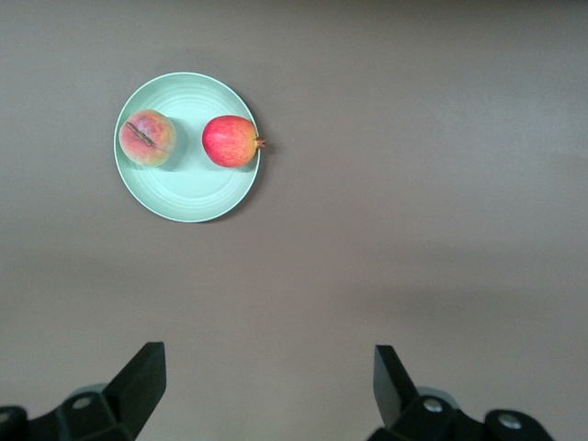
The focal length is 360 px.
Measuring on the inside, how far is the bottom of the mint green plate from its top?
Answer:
2.0 centimeters
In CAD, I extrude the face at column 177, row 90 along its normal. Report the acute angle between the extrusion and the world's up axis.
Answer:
21 deg
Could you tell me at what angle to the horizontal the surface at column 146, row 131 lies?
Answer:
16 deg
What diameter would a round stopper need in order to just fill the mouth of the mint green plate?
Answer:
21.3 centimeters
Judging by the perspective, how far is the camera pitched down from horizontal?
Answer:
81 deg
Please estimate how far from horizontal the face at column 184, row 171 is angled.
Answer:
1 deg
